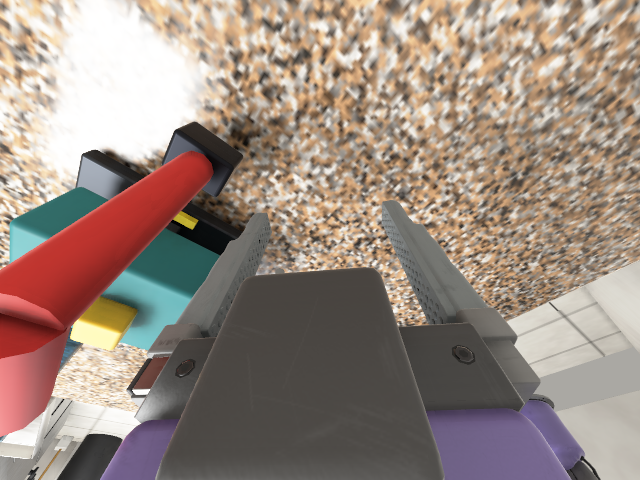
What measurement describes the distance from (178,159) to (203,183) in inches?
0.70

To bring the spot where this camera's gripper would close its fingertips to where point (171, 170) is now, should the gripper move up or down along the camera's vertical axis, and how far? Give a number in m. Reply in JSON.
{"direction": "up", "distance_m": 0.020}

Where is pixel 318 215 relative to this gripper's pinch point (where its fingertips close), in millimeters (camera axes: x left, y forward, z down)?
(5, 73, -9)

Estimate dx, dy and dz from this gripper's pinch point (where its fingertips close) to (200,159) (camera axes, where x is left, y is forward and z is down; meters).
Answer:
(0.078, -0.024, -0.034)

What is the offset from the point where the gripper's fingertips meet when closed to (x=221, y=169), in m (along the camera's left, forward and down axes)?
(0.069, -0.013, -0.031)

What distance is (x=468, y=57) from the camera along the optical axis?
164 mm

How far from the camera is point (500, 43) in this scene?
0.159 meters

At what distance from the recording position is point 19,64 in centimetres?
16.4

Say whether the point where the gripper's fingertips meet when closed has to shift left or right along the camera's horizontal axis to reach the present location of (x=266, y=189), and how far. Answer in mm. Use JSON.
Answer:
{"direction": "left", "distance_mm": 55}

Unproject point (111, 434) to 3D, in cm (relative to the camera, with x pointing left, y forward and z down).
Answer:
(318.0, 353.3, 296.7)

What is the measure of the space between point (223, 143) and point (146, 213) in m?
0.092

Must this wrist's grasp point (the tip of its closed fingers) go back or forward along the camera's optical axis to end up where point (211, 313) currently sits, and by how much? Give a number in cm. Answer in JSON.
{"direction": "back", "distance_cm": 8.0}

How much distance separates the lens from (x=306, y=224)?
247mm

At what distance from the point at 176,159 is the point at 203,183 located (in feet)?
0.061

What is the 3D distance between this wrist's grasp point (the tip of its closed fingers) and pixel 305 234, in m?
0.090

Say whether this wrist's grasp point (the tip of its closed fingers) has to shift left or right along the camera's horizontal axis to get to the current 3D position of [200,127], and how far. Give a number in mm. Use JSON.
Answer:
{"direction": "left", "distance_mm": 86}

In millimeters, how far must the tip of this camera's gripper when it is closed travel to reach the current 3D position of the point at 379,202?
88

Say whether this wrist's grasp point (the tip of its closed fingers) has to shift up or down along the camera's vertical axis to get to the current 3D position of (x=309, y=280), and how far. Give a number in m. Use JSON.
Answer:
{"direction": "down", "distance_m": 0.025}

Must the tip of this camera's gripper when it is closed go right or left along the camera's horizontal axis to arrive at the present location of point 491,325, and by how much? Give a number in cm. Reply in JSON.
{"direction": "right", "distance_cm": 4.7}

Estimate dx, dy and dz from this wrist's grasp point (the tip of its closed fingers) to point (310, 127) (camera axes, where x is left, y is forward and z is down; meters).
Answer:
(0.011, 0.022, -0.076)
